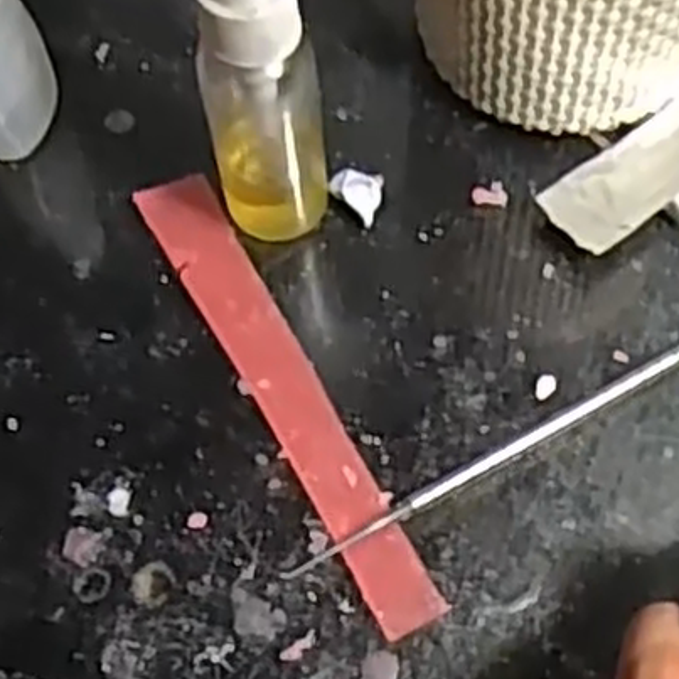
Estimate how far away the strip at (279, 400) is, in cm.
31.3
